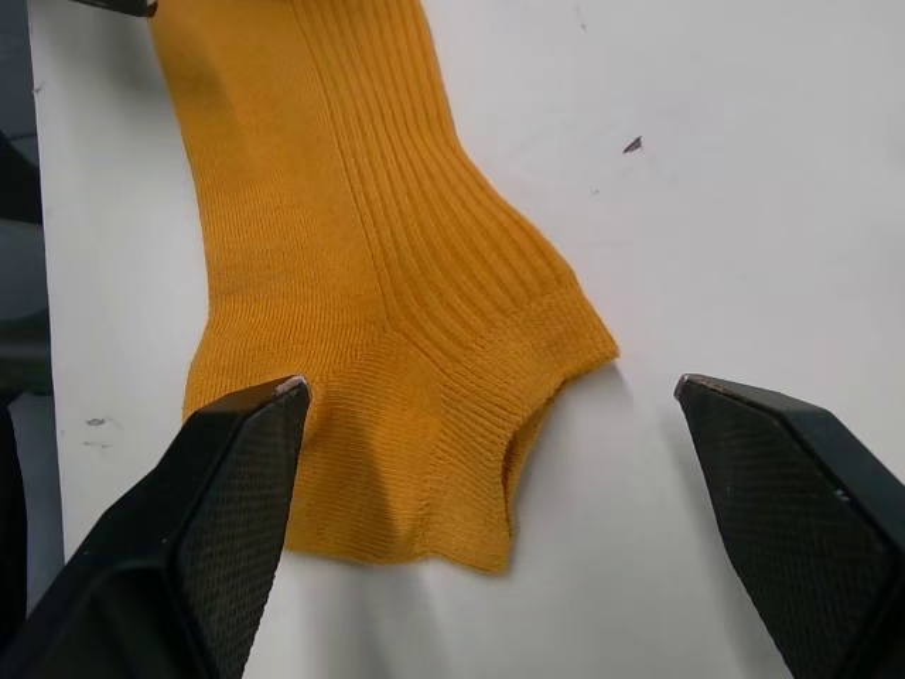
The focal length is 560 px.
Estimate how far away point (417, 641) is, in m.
0.112
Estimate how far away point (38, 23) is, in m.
0.174
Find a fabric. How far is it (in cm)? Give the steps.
Position in the image: (372, 269)
Opposite edges: (210, 296), (568, 266)
Size in pixels = sqrt((568 - 210)^2 + (296 - 266)^2) = 359 px
True size: about 8.6 cm
Distance from the camera = focal length * true size / size in pixels = 560 * 8.6 / 359 = 13.4 cm
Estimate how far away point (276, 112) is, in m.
0.151
